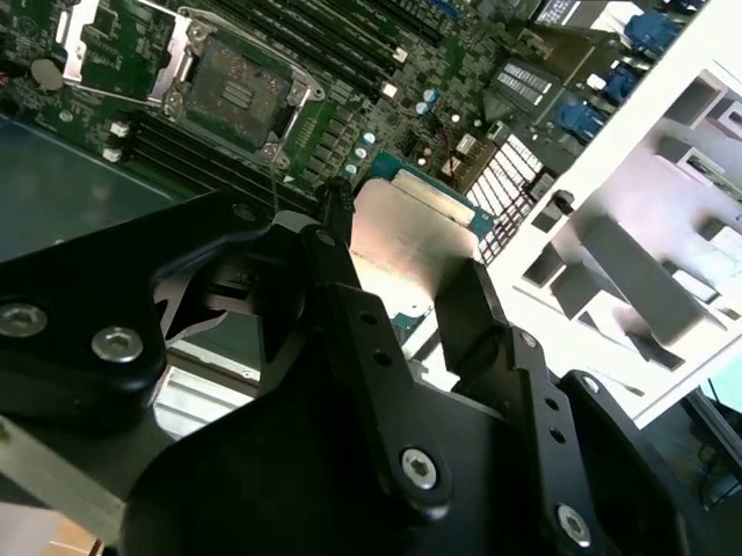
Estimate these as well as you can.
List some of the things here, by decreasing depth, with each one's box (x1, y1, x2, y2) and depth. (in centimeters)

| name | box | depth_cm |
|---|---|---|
| black RAM slot | [129, 115, 315, 215] | 32.8 |
| green motherboard | [0, 0, 533, 209] | 31.2 |
| black RAM slot | [218, 0, 384, 100] | 30.0 |
| black RAM slot | [291, 1, 400, 73] | 29.8 |

